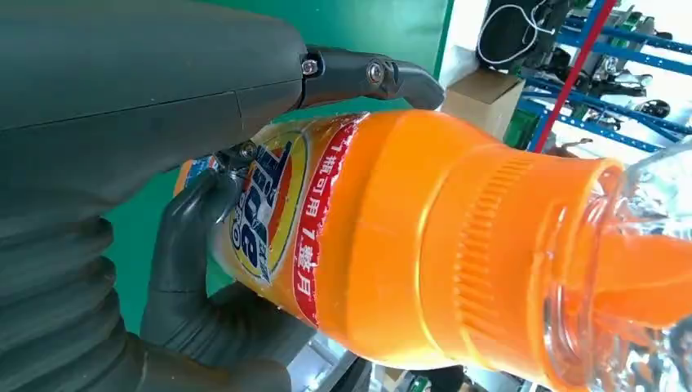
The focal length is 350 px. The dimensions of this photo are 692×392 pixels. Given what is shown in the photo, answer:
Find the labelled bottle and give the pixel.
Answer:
(425, 246)

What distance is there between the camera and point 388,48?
579 millimetres
